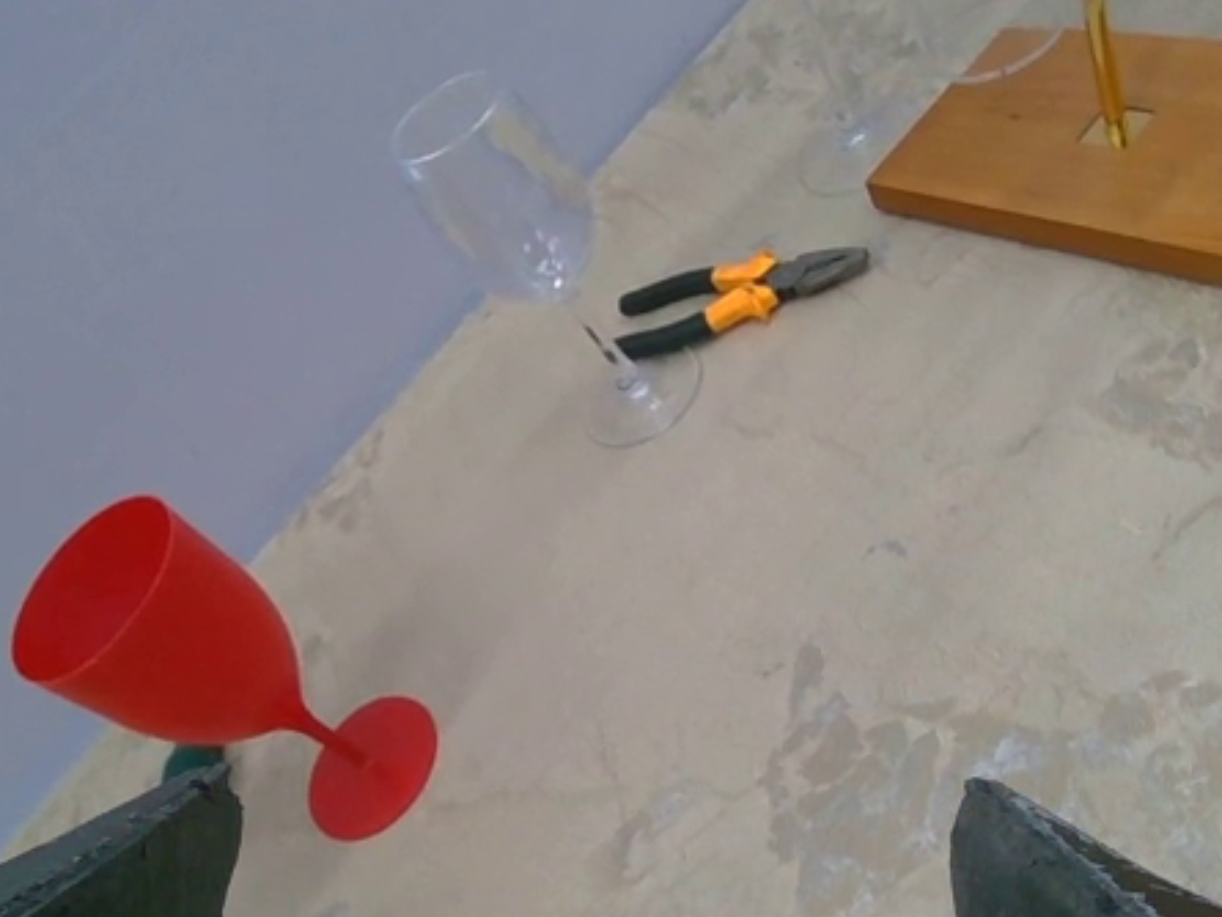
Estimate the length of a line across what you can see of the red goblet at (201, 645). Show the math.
Real size ≈ 18.3 cm
Endpoints: (48, 566), (433, 765)
Size in the image = √((433 - 48)² + (765 - 566)²) = 433 px
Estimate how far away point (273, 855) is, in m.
0.559
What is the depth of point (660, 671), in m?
0.511
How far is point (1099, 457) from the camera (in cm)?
46.6
